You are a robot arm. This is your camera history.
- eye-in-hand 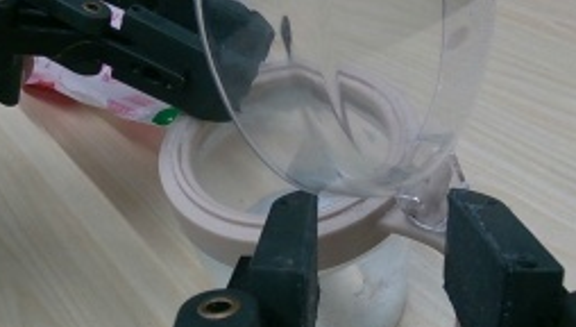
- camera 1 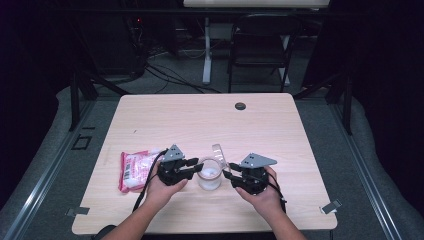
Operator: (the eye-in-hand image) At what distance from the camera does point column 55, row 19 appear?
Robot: 14.5 centimeters
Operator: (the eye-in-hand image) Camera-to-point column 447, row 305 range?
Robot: 20.3 centimeters
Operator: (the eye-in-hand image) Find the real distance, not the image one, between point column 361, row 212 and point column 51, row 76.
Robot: 25.5 centimeters
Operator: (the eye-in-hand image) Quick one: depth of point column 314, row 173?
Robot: 13.3 centimeters
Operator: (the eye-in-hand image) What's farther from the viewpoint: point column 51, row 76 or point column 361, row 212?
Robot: point column 51, row 76
